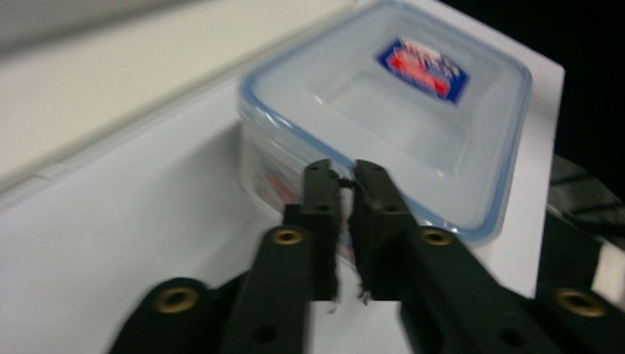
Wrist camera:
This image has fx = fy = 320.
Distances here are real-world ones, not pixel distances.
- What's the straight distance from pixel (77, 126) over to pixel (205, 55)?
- As the crow flies, pixel (77, 126) to pixel (205, 55) is 10.1 centimetres.
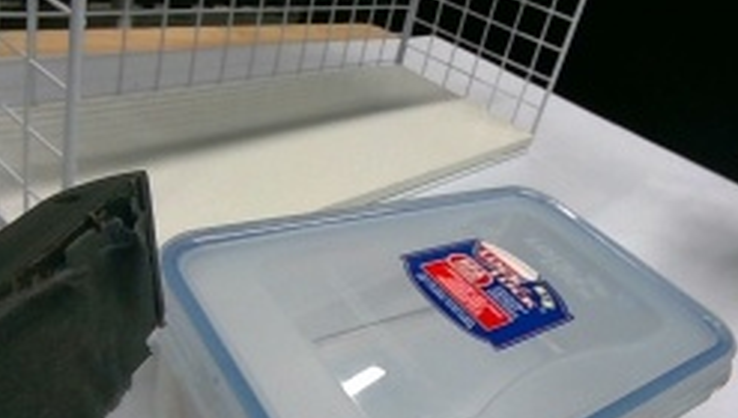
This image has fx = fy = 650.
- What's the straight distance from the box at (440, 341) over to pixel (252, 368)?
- As the crow flies, the box at (440, 341) to pixel (252, 368) is 5.9 centimetres.
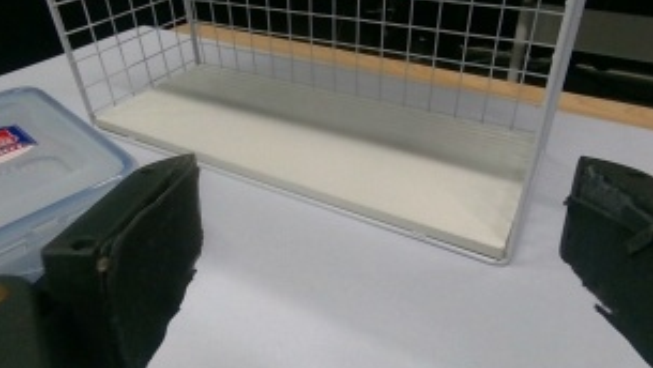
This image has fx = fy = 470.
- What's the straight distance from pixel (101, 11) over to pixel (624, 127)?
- As the crow flies, pixel (101, 11) to pixel (624, 127) is 78.0 centimetres.
